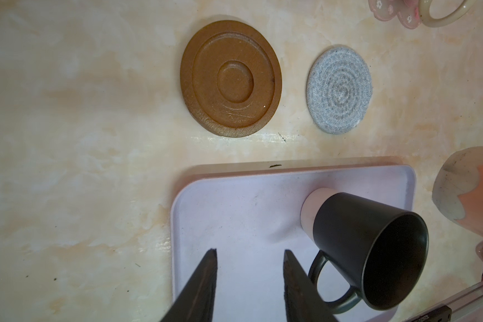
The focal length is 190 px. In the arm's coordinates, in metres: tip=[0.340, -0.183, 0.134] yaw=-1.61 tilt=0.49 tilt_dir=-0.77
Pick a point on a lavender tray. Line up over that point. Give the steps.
Lavender tray: pixel (232, 208)
Spot straight below the gripper: (211, 189)
Gap right in the picture ≈ 0.024 m
Gap up in the picture ≈ -0.024 m
Picture right, in the arm's axes = (cos(yaw), sin(yaw)) = (cos(-1.61), sin(-1.61)) = (-0.039, -0.999)
Picture up, in the arm's axes = (-sin(yaw), cos(yaw)) = (0.999, -0.039)
Move = gap right · picture right + gap up · picture up = 0.024 · (-0.039, -0.999) + (-0.024) · (0.999, -0.039) = (-0.025, -0.023) m
New position = tip + move = (0.340, -0.183) + (-0.025, -0.023) = (0.315, -0.206) m
Length of the move = √((-0.025)² + (-0.023)²) = 0.034 m
Lined up before moving (within 0.02 m)? 0.034 ≥ 0.02, so no
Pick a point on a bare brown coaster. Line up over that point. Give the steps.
Bare brown coaster: pixel (230, 78)
Spot straight below the gripper: (211, 189)
Gap right in the picture ≈ 0.022 m
Gap up in the picture ≈ 0.112 m
Picture right, in the arm's axes = (cos(yaw), sin(yaw)) = (cos(-1.61), sin(-1.61)) = (-0.039, -0.999)
Picture up, in the arm's axes = (-sin(yaw), cos(yaw)) = (0.999, -0.039)
Move = gap right · picture right + gap up · picture up = 0.022 · (-0.039, -0.999) + 0.112 · (0.999, -0.039) = (0.111, -0.026) m
New position = tip + move = (0.340, -0.183) + (0.111, -0.026) = (0.451, -0.209) m
Length of the move = √(0.111² + (-0.026)²) = 0.114 m
Lined up before moving (within 0.02 m)? 0.114 ≥ 0.02, so no
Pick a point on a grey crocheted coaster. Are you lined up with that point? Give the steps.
Grey crocheted coaster: pixel (338, 88)
Spot straight below the gripper: (211, 189)
Gap right in the picture ≈ 0.167 m
Gap up in the picture ≈ 0.113 m
Picture right, in the arm's axes = (cos(yaw), sin(yaw)) = (cos(-1.61), sin(-1.61)) = (-0.039, -0.999)
Picture up, in the arm's axes = (-sin(yaw), cos(yaw)) = (0.999, -0.039)
Move = gap right · picture right + gap up · picture up = 0.167 · (-0.039, -0.999) + 0.113 · (0.999, -0.039) = (0.106, -0.171) m
New position = tip + move = (0.340, -0.183) + (0.106, -0.171) = (0.446, -0.354) m
Length of the move = √(0.106² + (-0.171)²) = 0.201 m
Lined up (within 0.02 m)? 0.201 ≥ 0.02, so no
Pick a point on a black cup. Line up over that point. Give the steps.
Black cup: pixel (361, 242)
Spot straight below the gripper: (211, 189)
Gap right in the picture ≈ 0.115 m
Gap up in the picture ≈ -0.030 m
Picture right, in the arm's axes = (cos(yaw), sin(yaw)) = (cos(-1.61), sin(-1.61)) = (-0.039, -0.999)
Picture up, in the arm's axes = (-sin(yaw), cos(yaw)) = (0.999, -0.039)
Move = gap right · picture right + gap up · picture up = 0.115 · (-0.039, -0.999) + (-0.030) · (0.999, -0.039) = (-0.034, -0.114) m
New position = tip + move = (0.340, -0.183) + (-0.034, -0.114) = (0.306, -0.297) m
Length of the move = √((-0.034)² + (-0.114)²) = 0.119 m
Lined up before moving (within 0.02 m)? 0.119 ≥ 0.02, so no
